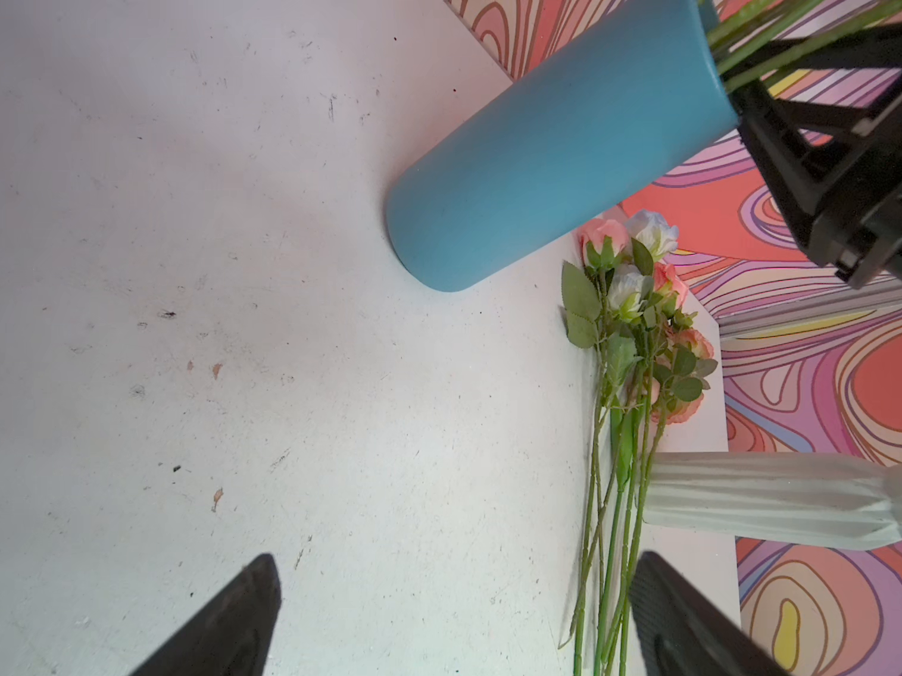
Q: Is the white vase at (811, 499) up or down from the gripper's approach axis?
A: down
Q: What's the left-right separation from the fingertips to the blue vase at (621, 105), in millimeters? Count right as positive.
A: +82
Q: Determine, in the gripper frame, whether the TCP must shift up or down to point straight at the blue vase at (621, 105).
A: up
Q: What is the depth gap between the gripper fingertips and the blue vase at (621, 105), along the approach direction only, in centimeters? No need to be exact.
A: 16
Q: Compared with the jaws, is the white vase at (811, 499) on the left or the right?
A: right
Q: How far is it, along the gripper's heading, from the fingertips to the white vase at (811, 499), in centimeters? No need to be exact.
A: 20
